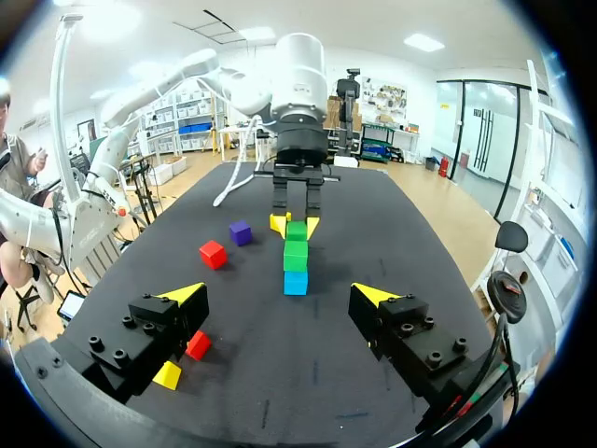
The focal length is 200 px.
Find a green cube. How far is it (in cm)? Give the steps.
Location: (295, 249)
Edges: (295, 241), (295, 271)
Apparent size = 271 - 241 = 30 px
Actual size ≈ 3.9 cm
Depth = focal length × actual size / apparent size = 200 × 3.9 / 30 = 26.0 cm
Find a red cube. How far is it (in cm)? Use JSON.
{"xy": [215, 257], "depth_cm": 28.5}
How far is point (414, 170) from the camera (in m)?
3.39
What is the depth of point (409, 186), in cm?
262.2
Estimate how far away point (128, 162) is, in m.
1.03
